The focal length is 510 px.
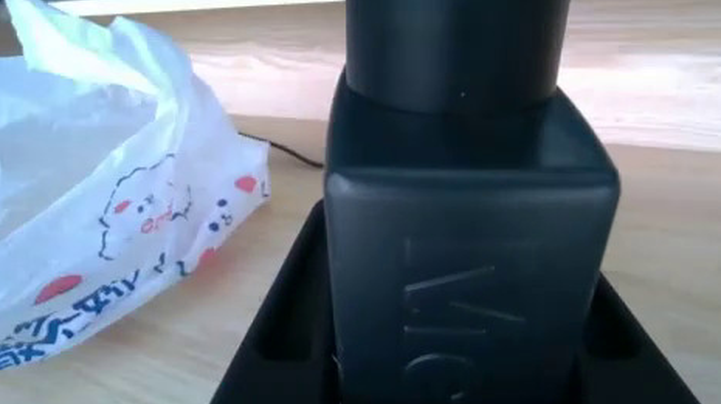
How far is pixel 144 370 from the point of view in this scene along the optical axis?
0.955 feet

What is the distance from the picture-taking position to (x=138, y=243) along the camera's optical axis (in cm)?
32.0

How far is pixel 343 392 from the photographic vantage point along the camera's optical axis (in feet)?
0.251

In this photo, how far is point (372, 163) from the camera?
0.200ft

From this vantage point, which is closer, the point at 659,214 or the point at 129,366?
the point at 129,366

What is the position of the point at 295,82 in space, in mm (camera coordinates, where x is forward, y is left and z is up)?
(616, 77, 142)

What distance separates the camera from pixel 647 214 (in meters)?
0.370

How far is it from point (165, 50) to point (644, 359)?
13.85 inches

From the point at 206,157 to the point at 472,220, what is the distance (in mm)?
329

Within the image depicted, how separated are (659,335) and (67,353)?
34.9cm

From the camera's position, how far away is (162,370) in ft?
0.949

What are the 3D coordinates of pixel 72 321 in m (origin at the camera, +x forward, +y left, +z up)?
(0.290, 0.162, -0.067)

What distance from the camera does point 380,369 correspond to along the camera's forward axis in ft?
0.240

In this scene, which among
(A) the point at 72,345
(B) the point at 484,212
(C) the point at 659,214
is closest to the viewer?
(B) the point at 484,212

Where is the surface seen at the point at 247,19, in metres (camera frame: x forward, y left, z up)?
(0.608, 0.131, 0.213)

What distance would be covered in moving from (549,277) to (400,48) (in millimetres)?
36

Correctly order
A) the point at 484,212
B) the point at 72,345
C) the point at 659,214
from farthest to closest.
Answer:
the point at 659,214, the point at 72,345, the point at 484,212

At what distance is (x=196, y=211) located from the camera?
35.2 cm

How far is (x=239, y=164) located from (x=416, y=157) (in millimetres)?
352

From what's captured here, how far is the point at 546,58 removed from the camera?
0.224ft

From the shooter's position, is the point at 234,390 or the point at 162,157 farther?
the point at 162,157

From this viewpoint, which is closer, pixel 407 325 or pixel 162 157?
pixel 407 325

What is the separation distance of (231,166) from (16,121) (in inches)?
7.98
